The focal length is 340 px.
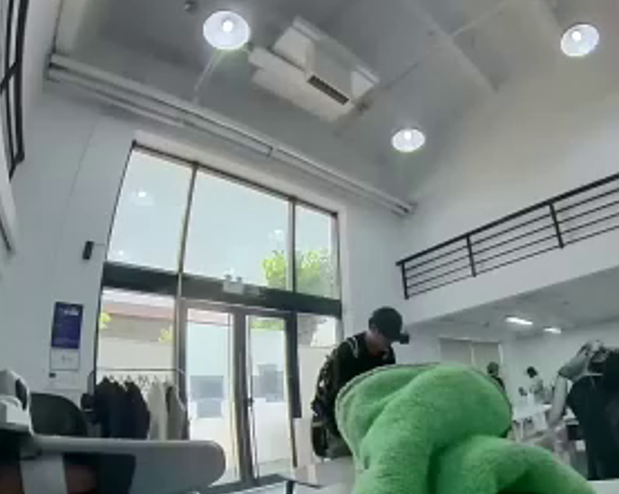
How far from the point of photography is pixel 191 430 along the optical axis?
3719 mm

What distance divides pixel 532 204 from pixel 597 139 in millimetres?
1356

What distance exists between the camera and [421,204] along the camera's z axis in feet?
20.27

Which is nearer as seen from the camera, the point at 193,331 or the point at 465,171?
the point at 193,331

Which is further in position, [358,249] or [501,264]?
[358,249]

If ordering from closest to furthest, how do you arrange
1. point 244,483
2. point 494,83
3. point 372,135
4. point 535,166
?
point 244,483 → point 535,166 → point 494,83 → point 372,135

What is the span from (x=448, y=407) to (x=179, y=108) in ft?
16.69

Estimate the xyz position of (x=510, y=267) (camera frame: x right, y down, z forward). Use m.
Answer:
(2.838, 0.204, 4.254)

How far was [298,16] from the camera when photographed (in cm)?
403.3

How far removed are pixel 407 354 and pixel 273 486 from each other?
3036 millimetres

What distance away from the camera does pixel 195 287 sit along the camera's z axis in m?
4.43

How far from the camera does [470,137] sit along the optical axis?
553.1cm

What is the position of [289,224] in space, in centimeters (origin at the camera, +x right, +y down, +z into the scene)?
(-32.3, -35.7, 564.4)

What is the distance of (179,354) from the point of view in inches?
158.00

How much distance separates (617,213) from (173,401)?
570.6 cm

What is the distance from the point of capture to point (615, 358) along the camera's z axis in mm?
985

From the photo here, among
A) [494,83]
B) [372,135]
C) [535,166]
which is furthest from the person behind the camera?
[372,135]

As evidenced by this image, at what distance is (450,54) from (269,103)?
9.186 ft

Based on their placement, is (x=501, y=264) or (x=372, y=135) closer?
(x=501, y=264)

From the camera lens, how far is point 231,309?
4.61 metres

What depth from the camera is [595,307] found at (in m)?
4.11

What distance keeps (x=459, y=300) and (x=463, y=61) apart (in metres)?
3.75

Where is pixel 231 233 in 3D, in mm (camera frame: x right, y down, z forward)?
(-1110, -199, 5053)
